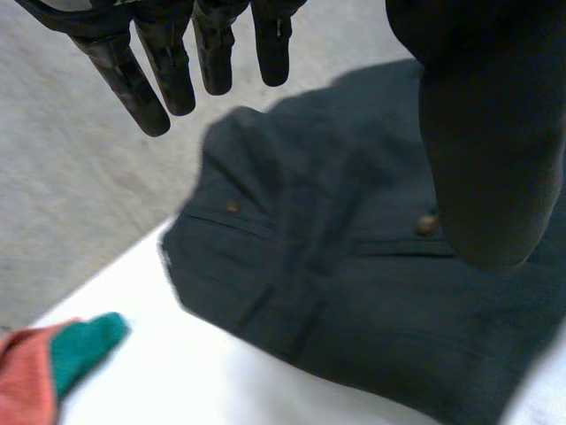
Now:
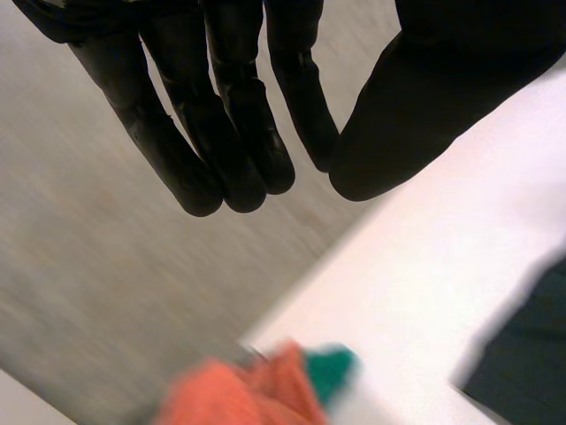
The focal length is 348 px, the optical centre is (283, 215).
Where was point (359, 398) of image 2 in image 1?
[110, 371]
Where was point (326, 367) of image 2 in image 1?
[80, 336]
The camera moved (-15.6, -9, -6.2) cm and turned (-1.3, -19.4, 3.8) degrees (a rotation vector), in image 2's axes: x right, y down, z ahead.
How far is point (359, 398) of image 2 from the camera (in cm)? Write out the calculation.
In image 1: (110, 371)
Lens distortion: small
With the camera's turn undone = (110, 371) rotated by (1.3, 19.4, -3.8) degrees = (250, 354)
Disparity in x = 250 - 359 = -109 px
Pixels from centre = 250 - 283 = -33 px
Depth = (focal length · move right - pixels from centre · move ahead) / disparity = (348 · (-15.6) - (-33) · (-6.2)) / (-109) = (-5428.8 - 204.6) / (-109) = -5633.4 / (-109) = 51.7 cm
